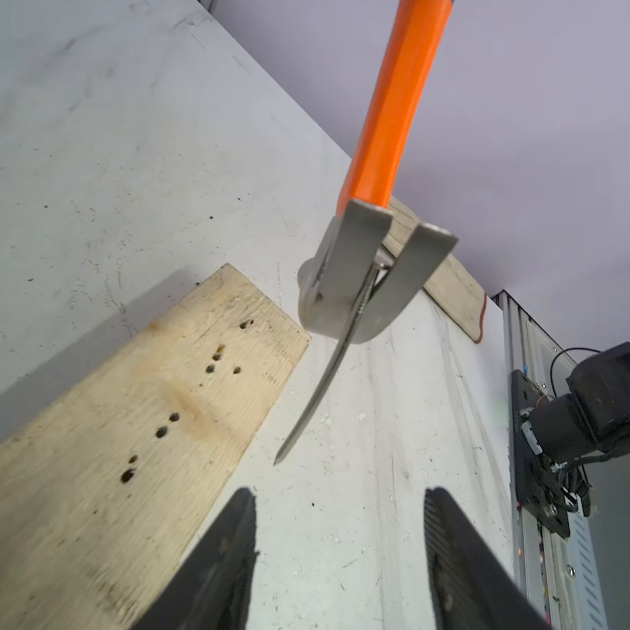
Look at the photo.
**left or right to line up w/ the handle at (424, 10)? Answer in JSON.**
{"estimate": "right"}

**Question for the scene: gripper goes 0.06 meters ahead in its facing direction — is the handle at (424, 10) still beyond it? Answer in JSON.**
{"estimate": true}

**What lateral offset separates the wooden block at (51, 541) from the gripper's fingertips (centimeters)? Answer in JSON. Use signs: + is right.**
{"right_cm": -10.6}

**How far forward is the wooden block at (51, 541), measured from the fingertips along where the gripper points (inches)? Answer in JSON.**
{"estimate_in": 0.7}

